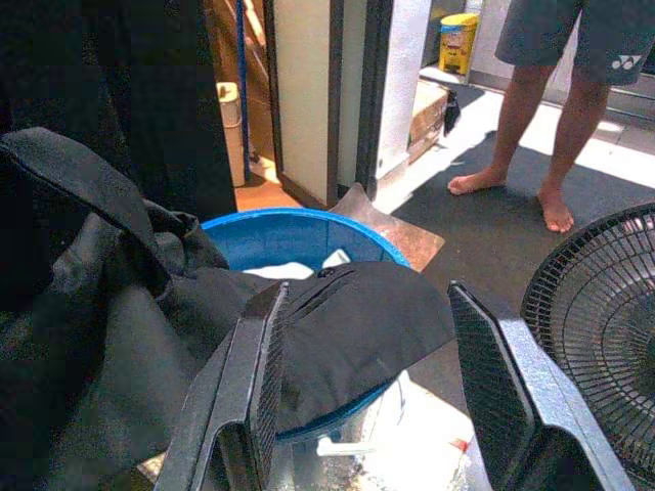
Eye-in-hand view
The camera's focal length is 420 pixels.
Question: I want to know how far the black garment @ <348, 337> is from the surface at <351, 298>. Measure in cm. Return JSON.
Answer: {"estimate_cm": 3.7}

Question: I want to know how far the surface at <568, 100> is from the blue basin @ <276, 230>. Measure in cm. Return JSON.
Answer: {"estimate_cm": 103.9}

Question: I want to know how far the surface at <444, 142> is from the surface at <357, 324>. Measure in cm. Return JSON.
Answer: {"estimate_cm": 142.0}

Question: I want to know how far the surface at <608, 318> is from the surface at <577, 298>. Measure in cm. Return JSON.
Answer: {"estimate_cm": 3.6}

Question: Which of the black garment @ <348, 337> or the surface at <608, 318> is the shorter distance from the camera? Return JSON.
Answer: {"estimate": "black garment @ <348, 337>"}

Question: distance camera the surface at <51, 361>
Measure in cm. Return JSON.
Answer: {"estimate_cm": 17.6}

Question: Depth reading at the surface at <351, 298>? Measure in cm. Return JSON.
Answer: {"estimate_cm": 35.5}

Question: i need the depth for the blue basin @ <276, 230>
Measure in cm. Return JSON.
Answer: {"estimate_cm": 53.9}

